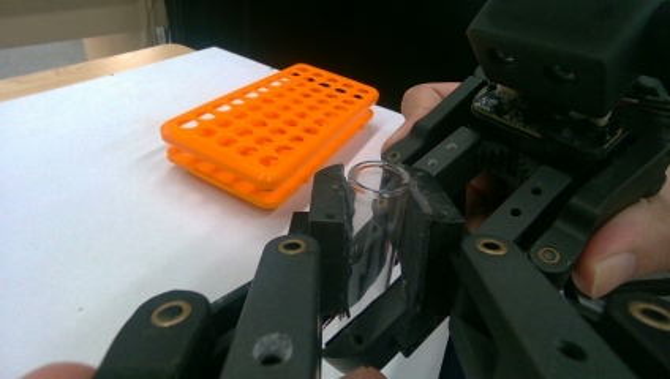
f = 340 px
Prompt: How far into the scene is the point at (293, 288), counting from the camera?
[A] 32 mm
[B] 60 mm
Response: [B]

Prompt: what is distance between the point at (282, 81) and the point at (583, 199)
[A] 570 mm
[B] 371 mm
[C] 242 mm
[D] 876 mm
Response: [B]

Prompt: From where this photo was taken, how far away is the point at (282, 81)?
[A] 201 mm
[B] 140 mm
[C] 415 mm
[D] 289 mm
Response: [C]

Prompt: The point at (607, 198) or the point at (356, 19), which one's closer?
[A] the point at (356, 19)
[B] the point at (607, 198)
Response: [B]

Prompt: Hey, which is nearer the camera, the point at (351, 330) or the point at (542, 131)?
[A] the point at (351, 330)
[B] the point at (542, 131)
Response: [A]

Prompt: What's the camera's distance to the point at (583, 199)?
[A] 95 mm
[B] 188 mm
Response: [A]

